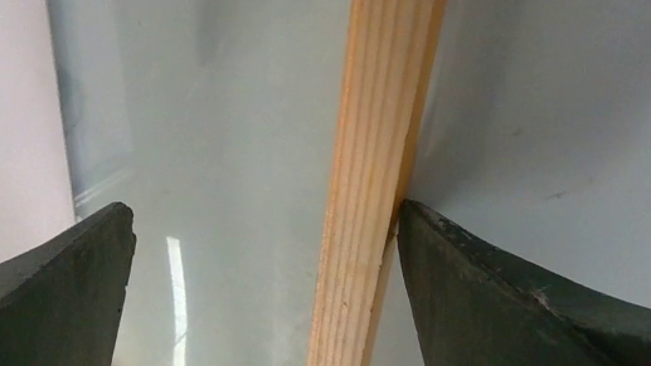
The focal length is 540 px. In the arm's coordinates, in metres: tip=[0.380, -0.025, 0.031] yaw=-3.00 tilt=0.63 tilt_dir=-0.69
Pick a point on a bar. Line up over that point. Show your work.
Bar: at (384, 97)
Where the gripper would land: (289, 185)
Gap right in the image ~ 0.028 m
Gap up in the image ~ 0.036 m
Image right, in the arm's axes = (cos(yaw), sin(yaw)) = (cos(-3.00), sin(-3.00)) = (-0.990, -0.141)
Image up, in the arm's axes = (-sin(yaw), cos(yaw)) = (0.141, -0.990)
Move = gap right * image right + gap up * image up = 0.028 * (-0.990, -0.141) + 0.036 * (0.141, -0.990) = (-0.023, -0.040) m
New position = tip + move = (0.380, -0.025) + (-0.023, -0.040) = (0.357, -0.065) m
Distance to move = sqrt((-0.023)**2 + (-0.040)**2) = 0.046 m
Lined up to begin with (within 0.02 m)? 0.046 >= 0.02, so no
